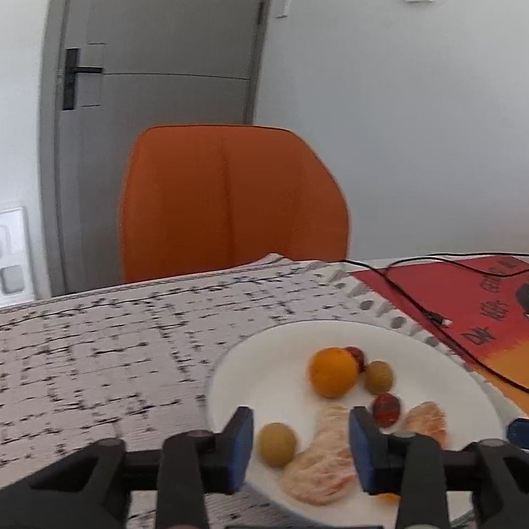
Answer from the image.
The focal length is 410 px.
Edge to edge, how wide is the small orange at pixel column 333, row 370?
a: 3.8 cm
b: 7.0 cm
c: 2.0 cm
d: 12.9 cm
a
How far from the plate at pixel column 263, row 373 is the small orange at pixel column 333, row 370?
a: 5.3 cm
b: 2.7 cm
a
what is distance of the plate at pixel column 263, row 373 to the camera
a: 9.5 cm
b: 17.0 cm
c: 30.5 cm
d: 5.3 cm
c
